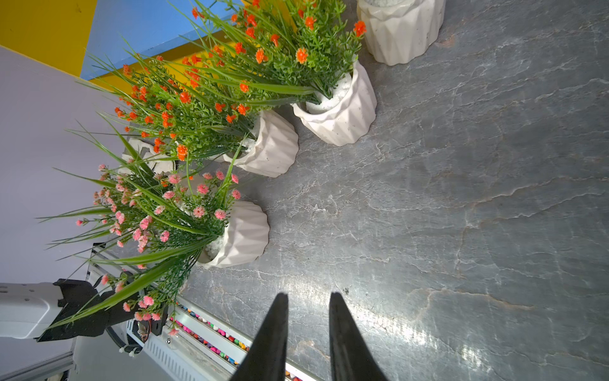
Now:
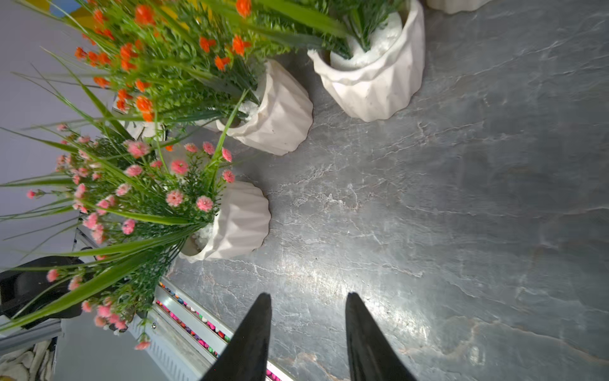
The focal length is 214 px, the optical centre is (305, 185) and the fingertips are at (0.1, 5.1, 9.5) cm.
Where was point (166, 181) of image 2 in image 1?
[189, 201]
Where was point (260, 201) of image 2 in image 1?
[260, 216]
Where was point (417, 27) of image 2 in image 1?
[361, 82]
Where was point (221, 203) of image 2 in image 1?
[230, 216]
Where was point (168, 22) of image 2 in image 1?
[193, 94]
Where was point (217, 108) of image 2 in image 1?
[225, 146]
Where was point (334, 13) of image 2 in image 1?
[302, 82]
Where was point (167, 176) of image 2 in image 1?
[192, 197]
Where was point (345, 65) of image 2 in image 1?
[316, 109]
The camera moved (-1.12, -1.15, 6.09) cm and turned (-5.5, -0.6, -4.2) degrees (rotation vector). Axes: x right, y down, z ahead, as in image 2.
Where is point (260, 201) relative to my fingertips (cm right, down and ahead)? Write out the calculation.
Match in image 1: (260, 216)
Lens distortion: small
Corrected for the turn = (260, 216) rotated by (5.5, 0.6, 4.2) degrees = (261, 192)
Disparity in y = 192 − 201 = -9 px, too small to triangulate
Depth by eye ≈ 26.5 cm
Right of the camera = (x − centre x) × depth / focal length = (260 − 305) × 26.5 / 214 = -5.6 cm
Down from the camera = (y − centre y) × depth / focal length = (201 − 185) × 26.5 / 214 = 2.0 cm
Offset = (right, down, depth) − fingertips = (-5.6, 2.0, 26.5) − (0.1, 5.1, 9.5) = (-5.7, -3.1, 17.0) cm
Between the fingers? no
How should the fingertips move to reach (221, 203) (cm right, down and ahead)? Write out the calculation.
Match in image 1: (230, 216)
Lens distortion: small, but non-square pixels can throw off triangulation
Depth by eye ≈ 20.9 cm
Right of the camera = (x − centre x) × depth / focal length = (221 − 305) × 20.9 / 214 = -8.2 cm
Down from the camera = (y − centre y) × depth / focal length = (203 − 185) × 20.9 / 214 = 1.8 cm
Offset = (right, down, depth) − fingertips = (-8.2, 1.8, 20.9) − (0.1, 5.1, 9.5) = (-8.3, -3.3, 11.4) cm
Between the fingers? no
